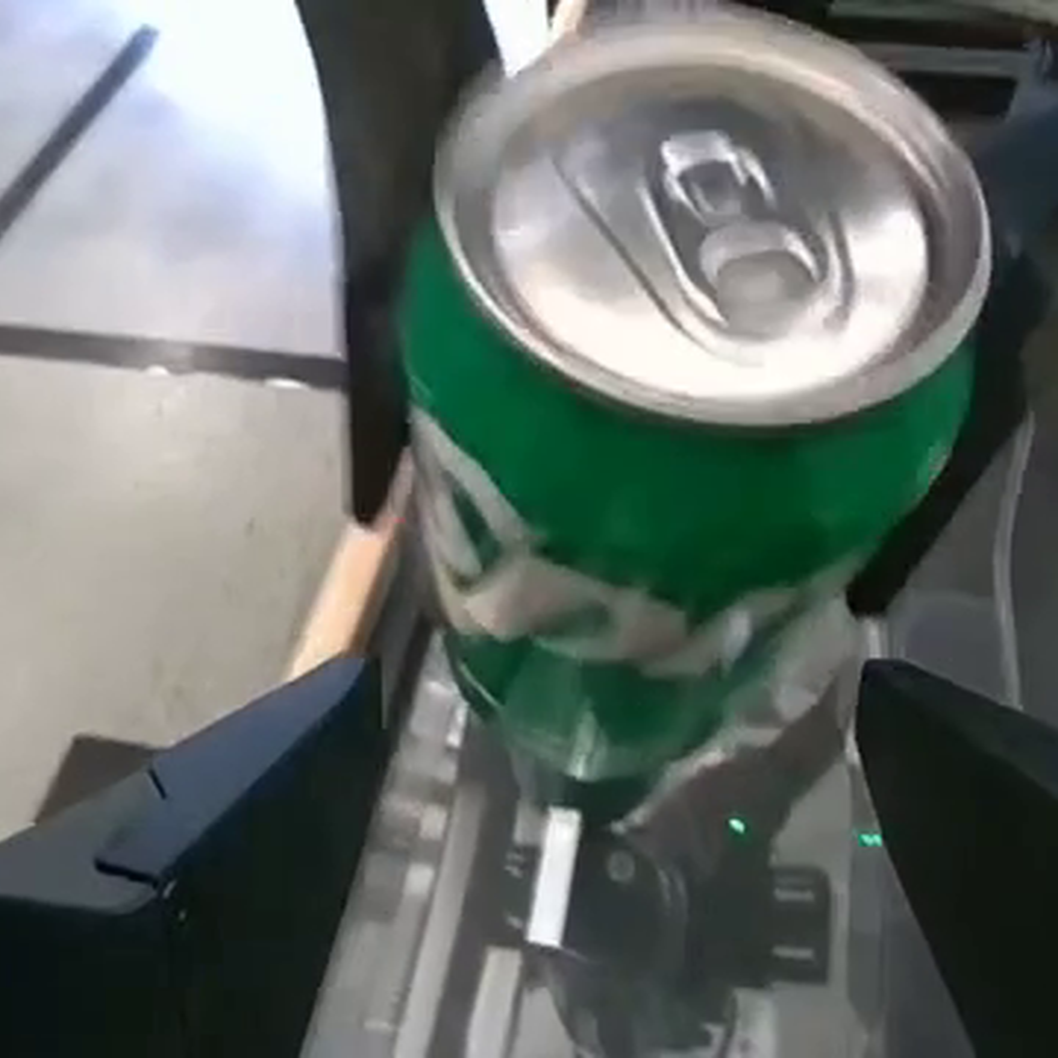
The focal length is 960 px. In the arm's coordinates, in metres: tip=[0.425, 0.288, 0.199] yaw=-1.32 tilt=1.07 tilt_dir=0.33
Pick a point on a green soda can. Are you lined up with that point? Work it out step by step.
Green soda can: pixel (695, 283)
Spot straight below the gripper: (626, 703)
Error right in the picture ≈ 0.012 m
Error up in the picture ≈ 0.021 m
Picture right, in the arm's axes = (cos(yaw), sin(yaw)) = (cos(-1.32), sin(-1.32)) = (0.248, -0.969)
Picture up, in the arm's axes = (-sin(yaw), cos(yaw)) = (0.969, 0.248)
Move = error right * picture right + error up * picture up = 0.012 * (0.248, -0.969) + 0.021 * (0.969, 0.248) = (0.023, -0.006) m
New position = tip + move = (0.425, 0.288) + (0.023, -0.006) = (0.448, 0.282) m
Length of the move = sqrt(0.023^2 + (-0.006)^2) = 0.024 m
Lined up (within 0.02 m)? 0.024 >= 0.02, so no
